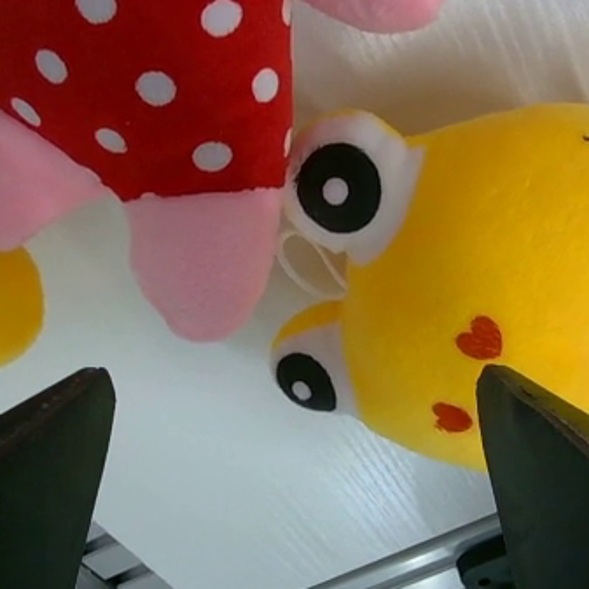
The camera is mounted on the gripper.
Operator: how much do we shift the wrist sideways to center the fingers on the yellow toy at pixel <542, 240>
Measure in inches.
Robot: right: 2.3 inches
Operator: Is the pink stuffed toy at pixel <133, 34> on the gripper's right or left side?
Robot: left
Operator: what depth is the pink stuffed toy at pixel <133, 34> at
Measure in inches.
Robot: 5.3 inches
